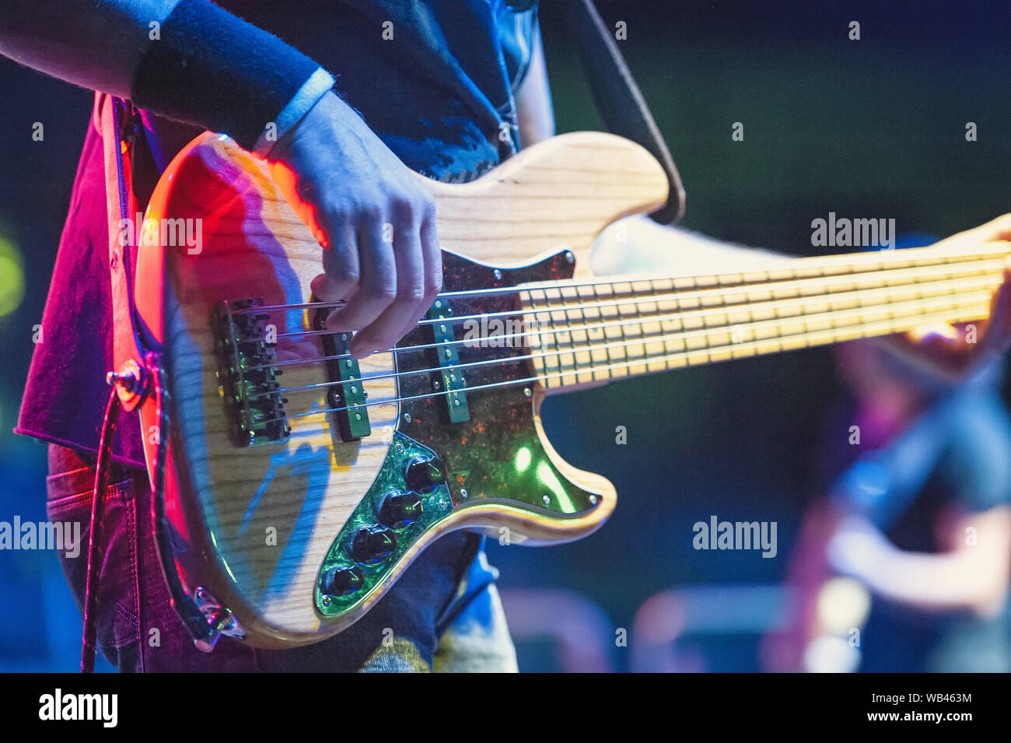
The actual length of the guitar bridge is close to 86 mm.
Comparing the bass guitar with the guitar bridge, the object at greater depth is the bass guitar.
The actual distance between the guitar bridge at x=248, y=373 and the bass guitar at x=456, y=381 is close to 158 mm.
The distance from the camera to the denim jeans comes out to 699 mm.
